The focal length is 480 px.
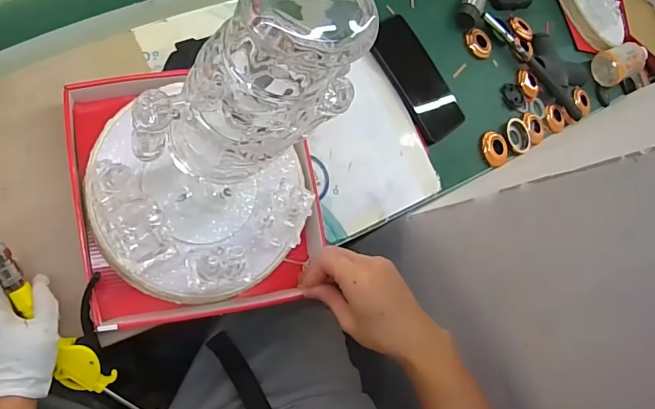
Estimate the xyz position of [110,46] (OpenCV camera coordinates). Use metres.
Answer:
(-0.224, -0.176, 0.462)

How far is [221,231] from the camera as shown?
42.9 cm

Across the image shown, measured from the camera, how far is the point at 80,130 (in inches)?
16.66

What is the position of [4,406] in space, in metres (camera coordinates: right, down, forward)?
(-0.267, 0.177, 0.317)

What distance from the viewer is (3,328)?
32.9cm

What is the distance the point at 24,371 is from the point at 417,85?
550mm

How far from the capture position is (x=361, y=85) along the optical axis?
1.884 ft

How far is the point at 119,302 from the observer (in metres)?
0.427

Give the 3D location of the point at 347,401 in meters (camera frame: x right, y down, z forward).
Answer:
(0.030, 0.207, 0.485)

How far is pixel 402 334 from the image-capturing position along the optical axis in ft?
1.311

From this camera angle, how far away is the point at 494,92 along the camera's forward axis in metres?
0.681

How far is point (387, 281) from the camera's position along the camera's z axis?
41.4 cm

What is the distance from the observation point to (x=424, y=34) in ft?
2.107
